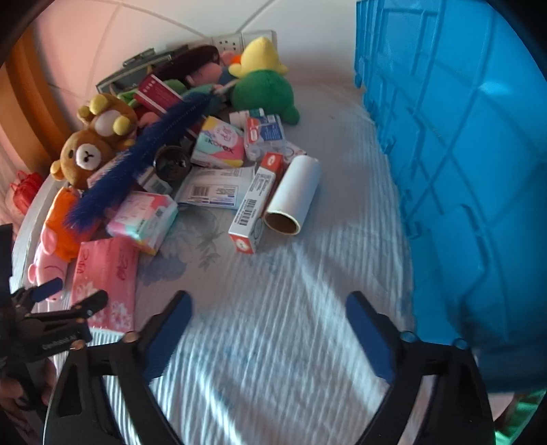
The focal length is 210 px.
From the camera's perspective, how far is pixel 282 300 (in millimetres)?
209

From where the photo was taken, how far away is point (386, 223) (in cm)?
23.6

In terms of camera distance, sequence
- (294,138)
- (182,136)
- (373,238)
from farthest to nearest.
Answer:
(294,138)
(182,136)
(373,238)

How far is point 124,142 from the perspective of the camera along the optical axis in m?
0.267

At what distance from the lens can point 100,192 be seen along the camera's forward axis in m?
0.222

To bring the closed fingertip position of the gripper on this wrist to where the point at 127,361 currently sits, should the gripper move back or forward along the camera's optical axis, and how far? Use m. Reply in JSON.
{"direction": "back", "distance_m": 0.076}

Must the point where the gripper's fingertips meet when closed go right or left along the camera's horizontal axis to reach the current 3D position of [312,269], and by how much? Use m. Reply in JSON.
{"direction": "right", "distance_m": 0.044}

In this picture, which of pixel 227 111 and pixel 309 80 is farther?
pixel 309 80

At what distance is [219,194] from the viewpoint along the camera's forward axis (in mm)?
258

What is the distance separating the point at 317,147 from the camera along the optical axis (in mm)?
315

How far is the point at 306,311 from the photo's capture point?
0.663ft

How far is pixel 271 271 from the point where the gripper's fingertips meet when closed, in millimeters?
96

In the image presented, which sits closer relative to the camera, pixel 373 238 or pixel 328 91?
pixel 373 238

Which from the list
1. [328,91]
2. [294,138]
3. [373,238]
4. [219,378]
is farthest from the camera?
[328,91]

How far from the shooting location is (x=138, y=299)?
22.2 cm

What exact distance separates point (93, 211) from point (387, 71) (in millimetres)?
417

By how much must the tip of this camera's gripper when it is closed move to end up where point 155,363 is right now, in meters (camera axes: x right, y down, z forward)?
(-0.047, 0.015, -0.065)

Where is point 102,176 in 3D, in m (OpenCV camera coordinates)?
(-0.249, -0.085, 0.233)

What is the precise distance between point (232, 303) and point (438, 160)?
22.6 cm

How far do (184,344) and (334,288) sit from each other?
172mm

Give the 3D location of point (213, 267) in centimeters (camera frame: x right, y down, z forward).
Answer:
(-6.4, 3.9, 23.5)

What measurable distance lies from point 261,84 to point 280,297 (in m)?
0.334

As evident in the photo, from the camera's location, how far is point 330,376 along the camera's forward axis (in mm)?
170

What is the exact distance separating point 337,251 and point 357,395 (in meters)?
0.162

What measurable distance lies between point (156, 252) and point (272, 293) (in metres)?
0.161

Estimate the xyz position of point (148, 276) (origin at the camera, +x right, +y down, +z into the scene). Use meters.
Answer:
(-0.157, 0.055, 0.237)

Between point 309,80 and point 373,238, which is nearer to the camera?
point 373,238
